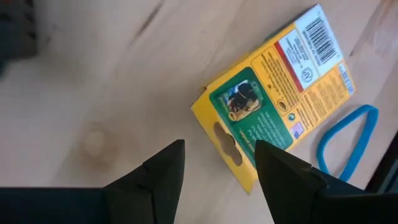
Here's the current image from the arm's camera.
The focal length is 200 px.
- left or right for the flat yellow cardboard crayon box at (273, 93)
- right
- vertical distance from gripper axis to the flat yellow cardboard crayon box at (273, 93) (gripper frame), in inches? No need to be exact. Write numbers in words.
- one inch up
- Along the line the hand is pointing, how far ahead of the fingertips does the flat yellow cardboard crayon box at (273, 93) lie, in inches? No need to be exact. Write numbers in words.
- one inch
